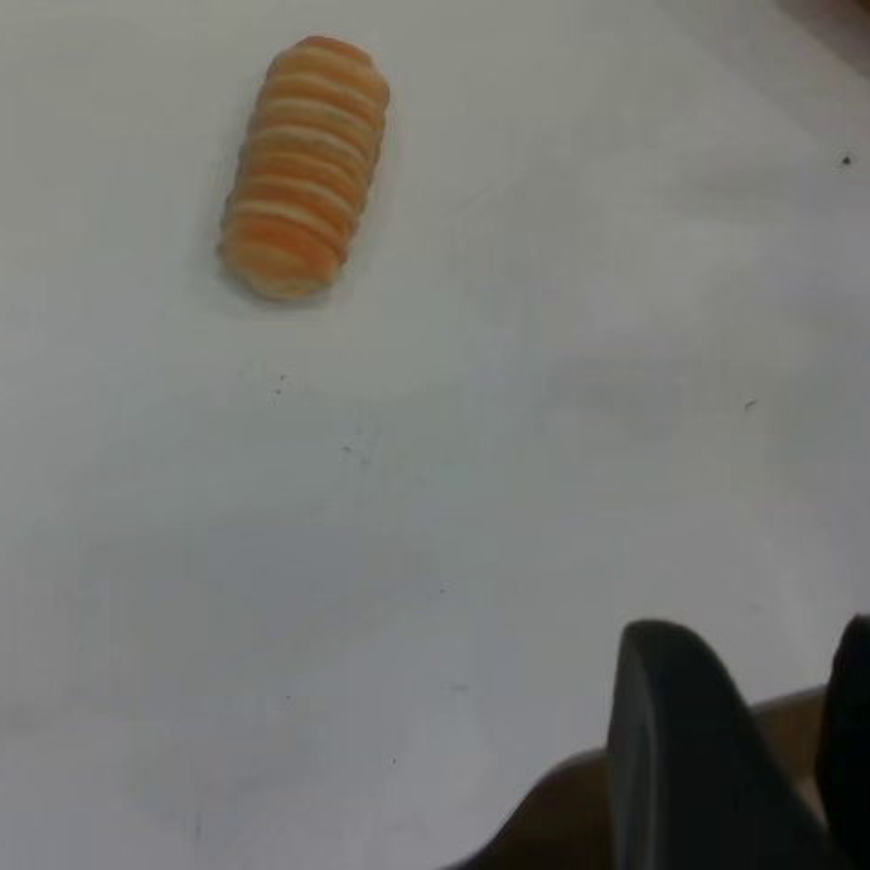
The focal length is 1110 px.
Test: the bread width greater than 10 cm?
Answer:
No
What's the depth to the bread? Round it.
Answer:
50 cm
